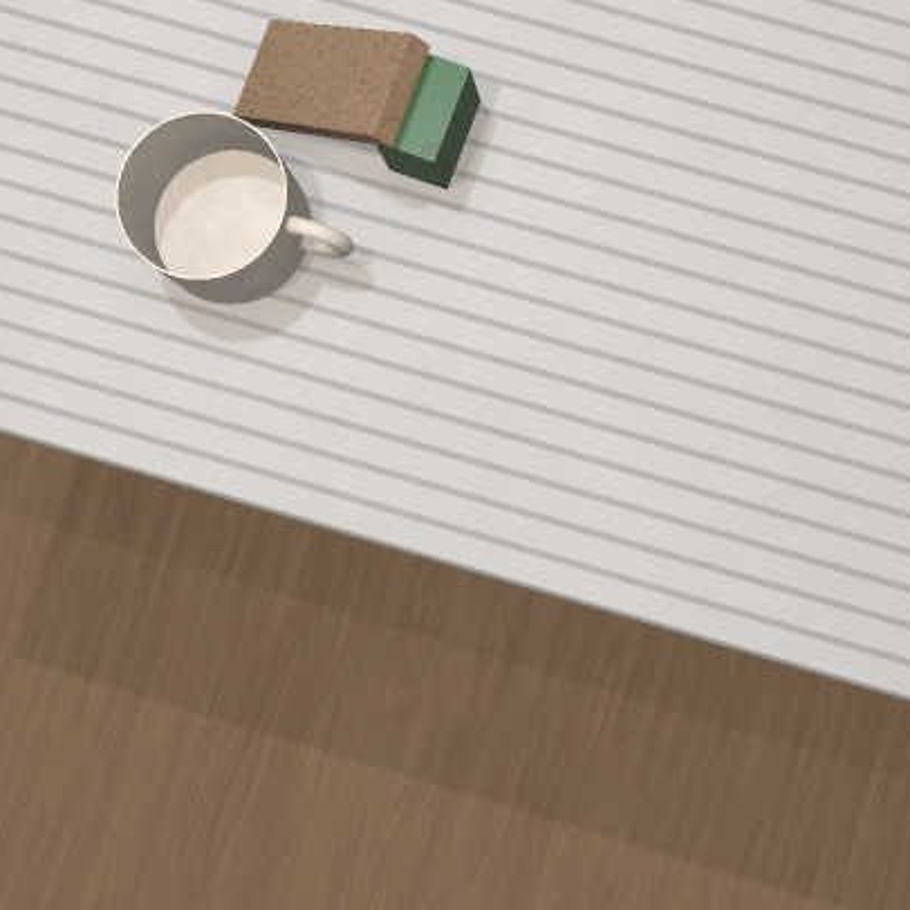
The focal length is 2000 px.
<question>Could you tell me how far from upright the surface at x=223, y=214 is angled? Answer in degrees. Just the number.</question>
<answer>90</answer>
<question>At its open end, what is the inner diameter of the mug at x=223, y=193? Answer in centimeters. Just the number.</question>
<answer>9</answer>
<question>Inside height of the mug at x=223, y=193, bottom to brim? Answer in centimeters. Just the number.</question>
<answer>8</answer>
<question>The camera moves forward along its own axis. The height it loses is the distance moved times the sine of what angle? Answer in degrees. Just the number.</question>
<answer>81</answer>
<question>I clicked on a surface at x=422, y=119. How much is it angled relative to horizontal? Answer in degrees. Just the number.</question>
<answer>0</answer>
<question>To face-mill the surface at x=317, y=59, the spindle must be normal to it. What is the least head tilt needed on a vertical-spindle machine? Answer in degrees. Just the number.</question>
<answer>37</answer>
